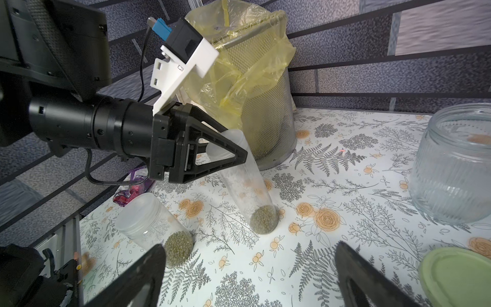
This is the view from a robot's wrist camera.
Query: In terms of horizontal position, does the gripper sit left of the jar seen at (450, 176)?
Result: yes
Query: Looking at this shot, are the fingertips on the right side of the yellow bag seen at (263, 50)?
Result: no
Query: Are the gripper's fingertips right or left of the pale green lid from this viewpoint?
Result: left
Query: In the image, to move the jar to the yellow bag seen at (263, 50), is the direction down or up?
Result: up
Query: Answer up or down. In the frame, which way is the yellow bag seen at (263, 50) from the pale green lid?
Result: up
